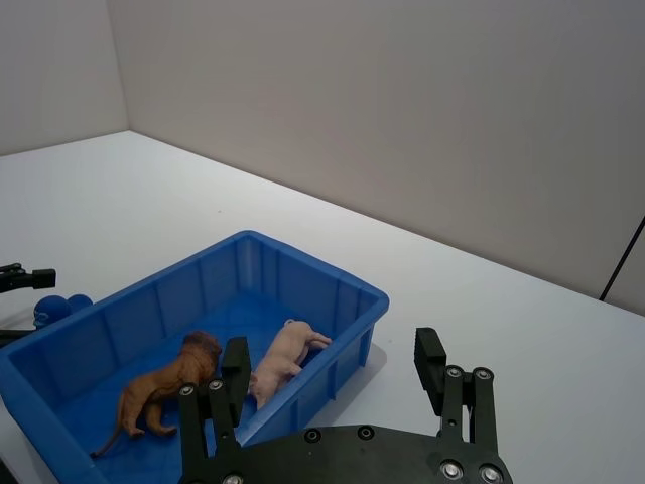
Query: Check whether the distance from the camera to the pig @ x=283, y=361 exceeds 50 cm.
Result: no
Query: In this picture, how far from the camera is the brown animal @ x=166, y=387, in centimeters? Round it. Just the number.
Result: 31
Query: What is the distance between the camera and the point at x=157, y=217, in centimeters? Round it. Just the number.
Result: 58
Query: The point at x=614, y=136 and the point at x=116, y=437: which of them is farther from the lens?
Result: point at x=614, y=136
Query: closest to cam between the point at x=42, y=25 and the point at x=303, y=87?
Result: point at x=303, y=87
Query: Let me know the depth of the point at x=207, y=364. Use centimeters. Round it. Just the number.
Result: 32
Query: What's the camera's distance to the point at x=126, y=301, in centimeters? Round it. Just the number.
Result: 32
